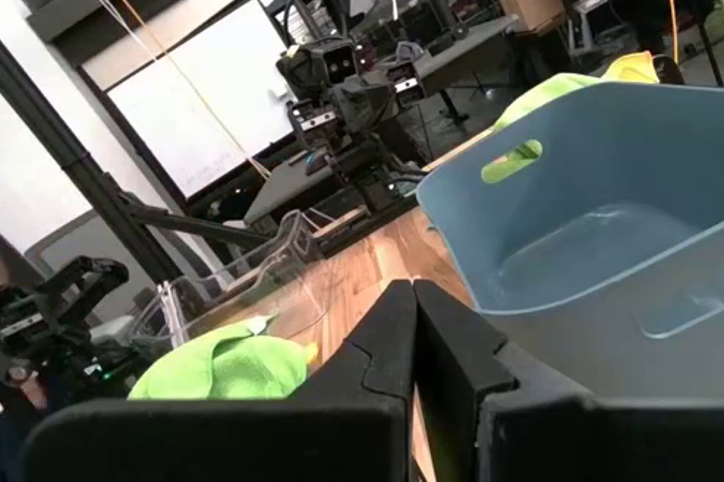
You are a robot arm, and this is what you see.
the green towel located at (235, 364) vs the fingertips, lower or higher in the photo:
lower
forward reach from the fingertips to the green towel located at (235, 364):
263 millimetres
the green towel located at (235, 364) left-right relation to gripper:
left
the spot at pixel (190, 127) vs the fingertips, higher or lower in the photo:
higher
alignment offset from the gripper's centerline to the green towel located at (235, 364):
left: 137 millimetres, then down: 220 millimetres
